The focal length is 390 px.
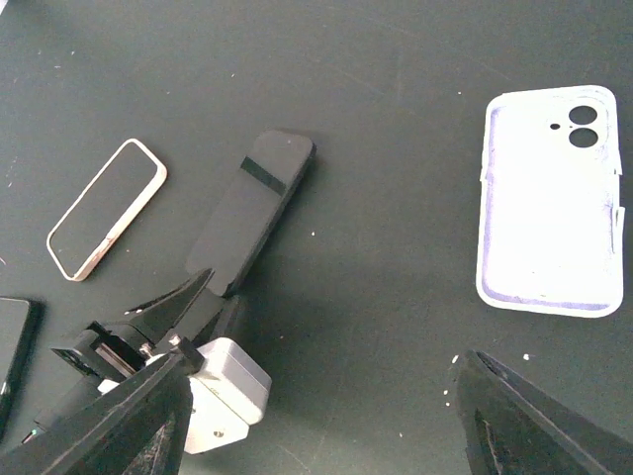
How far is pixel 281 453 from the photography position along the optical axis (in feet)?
0.870

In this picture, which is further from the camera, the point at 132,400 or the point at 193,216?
the point at 193,216

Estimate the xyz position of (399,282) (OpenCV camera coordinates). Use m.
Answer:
(0.060, 0.031, 0.270)

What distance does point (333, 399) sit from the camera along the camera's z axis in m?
0.263

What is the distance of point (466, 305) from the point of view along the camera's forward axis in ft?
0.818

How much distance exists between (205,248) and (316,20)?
24.8 centimetres

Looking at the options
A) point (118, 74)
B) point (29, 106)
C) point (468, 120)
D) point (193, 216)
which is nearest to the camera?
point (468, 120)

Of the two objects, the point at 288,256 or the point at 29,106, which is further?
the point at 29,106

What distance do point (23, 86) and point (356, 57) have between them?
52.5 cm

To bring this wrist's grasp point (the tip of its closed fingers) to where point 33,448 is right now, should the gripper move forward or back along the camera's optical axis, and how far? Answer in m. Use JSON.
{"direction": "back", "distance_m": 0.041}

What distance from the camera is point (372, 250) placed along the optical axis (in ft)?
0.934

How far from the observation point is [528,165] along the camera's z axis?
0.257 metres

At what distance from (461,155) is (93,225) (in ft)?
1.186

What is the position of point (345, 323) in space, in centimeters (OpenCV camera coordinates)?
(2.4, 6.0, 27.6)

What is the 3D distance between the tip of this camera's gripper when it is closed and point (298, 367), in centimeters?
19.4

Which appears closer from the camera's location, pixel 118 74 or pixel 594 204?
pixel 594 204

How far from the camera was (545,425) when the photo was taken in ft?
0.200

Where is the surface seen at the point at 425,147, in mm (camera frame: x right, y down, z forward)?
(86, -69, 293)

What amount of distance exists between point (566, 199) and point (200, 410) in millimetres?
246

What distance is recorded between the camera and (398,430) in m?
0.242

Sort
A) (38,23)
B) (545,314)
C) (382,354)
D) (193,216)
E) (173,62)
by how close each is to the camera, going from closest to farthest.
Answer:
(545,314) < (382,354) < (193,216) < (173,62) < (38,23)

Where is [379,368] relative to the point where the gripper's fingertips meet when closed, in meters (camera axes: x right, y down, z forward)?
(0.042, 0.053, 0.162)

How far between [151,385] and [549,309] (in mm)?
228

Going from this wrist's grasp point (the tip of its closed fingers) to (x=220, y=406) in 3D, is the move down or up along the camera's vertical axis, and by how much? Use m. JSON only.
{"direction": "down", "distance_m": 0.045}

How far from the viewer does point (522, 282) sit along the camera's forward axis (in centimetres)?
23.8

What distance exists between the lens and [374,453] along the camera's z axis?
0.799ft

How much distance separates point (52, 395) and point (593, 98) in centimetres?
50.6
